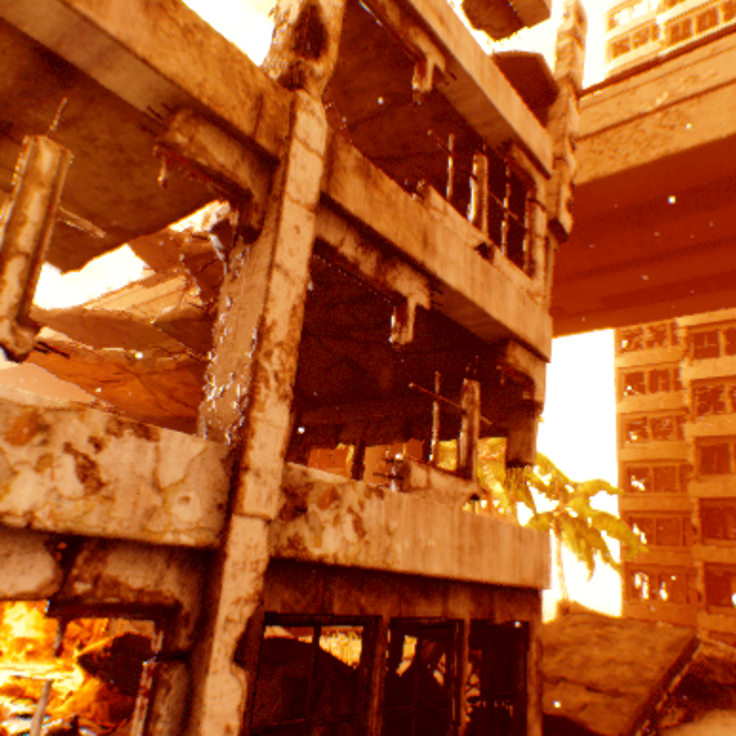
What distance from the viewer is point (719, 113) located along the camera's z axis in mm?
17538

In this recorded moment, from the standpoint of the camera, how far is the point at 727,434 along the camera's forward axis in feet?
100

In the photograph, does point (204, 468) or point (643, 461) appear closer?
point (204, 468)

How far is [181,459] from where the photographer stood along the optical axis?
12.4 feet

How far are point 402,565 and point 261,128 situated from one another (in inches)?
152

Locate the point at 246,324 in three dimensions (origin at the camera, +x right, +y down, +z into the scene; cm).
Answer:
(-92, -32, 450)

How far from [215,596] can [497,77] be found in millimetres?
7628

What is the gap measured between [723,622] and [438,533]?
28.9 metres

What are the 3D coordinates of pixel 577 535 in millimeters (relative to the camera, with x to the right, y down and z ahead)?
(8446, 6826, 25229)

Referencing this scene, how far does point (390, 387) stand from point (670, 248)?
17.2m

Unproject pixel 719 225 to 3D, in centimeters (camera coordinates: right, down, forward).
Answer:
(1182, -481, 2134)

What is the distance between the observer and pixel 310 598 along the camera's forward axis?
15.3 feet

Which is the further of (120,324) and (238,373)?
(120,324)

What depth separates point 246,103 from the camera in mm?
4649

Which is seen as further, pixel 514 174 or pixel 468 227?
pixel 514 174

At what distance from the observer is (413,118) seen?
28.8 ft

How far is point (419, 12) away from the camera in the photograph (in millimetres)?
6980

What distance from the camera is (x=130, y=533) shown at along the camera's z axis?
345 centimetres

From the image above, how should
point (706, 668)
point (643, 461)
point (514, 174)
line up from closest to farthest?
point (514, 174) < point (706, 668) < point (643, 461)

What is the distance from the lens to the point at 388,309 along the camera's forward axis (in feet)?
26.3

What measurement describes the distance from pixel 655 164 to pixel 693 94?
6.62 feet

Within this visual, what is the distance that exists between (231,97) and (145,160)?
1.29 metres

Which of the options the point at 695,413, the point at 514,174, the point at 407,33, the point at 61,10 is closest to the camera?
the point at 61,10
